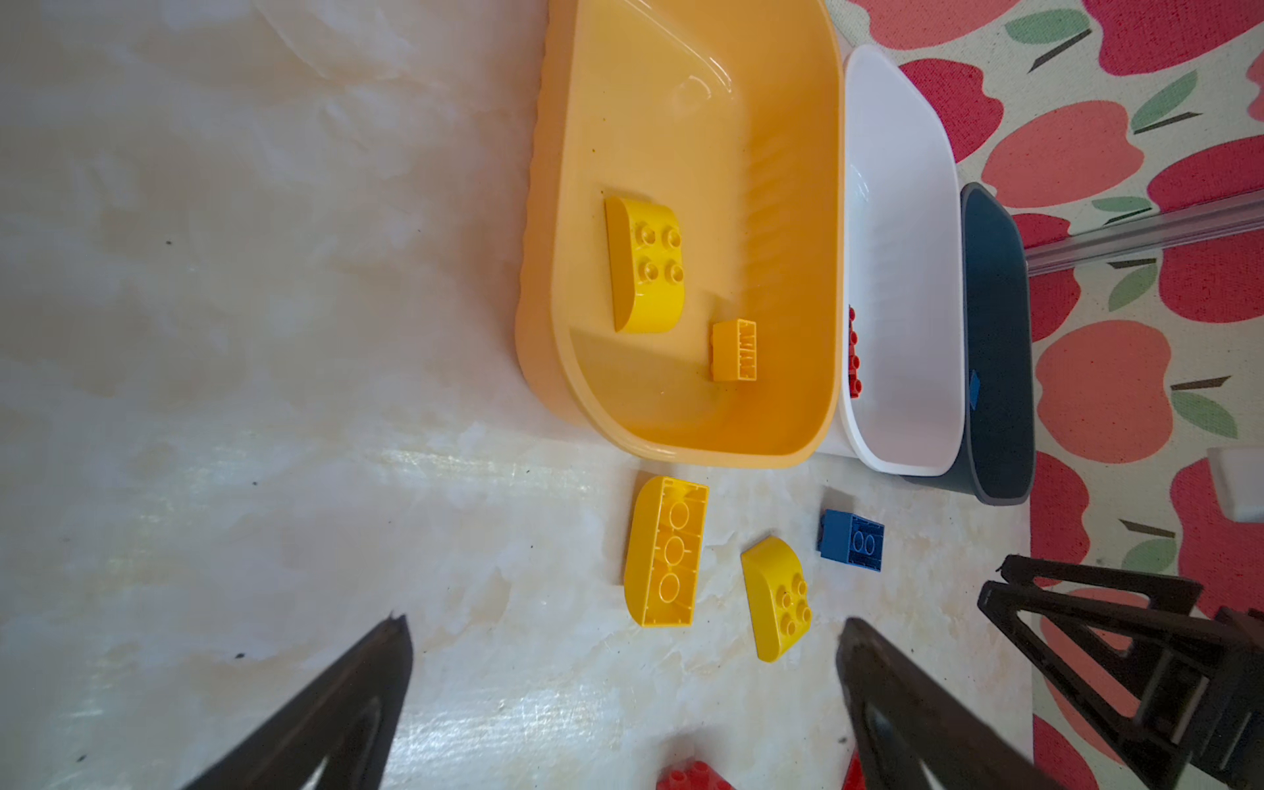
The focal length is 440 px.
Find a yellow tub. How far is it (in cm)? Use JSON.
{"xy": [691, 110], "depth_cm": 26.5}
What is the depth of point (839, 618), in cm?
33.1
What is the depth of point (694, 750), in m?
0.24
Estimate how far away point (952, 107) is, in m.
0.49
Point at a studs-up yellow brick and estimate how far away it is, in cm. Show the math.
Pixel: (642, 228)
Edge pixels: (610, 266), (682, 260)
Size in pixels = √((682 - 610)² + (266 - 260)²) = 72 px
Real size ≈ 3.6 cm
Distance from the camera = focal length · real size / size in pixels = 440 · 3.6 / 72 = 22.0 cm
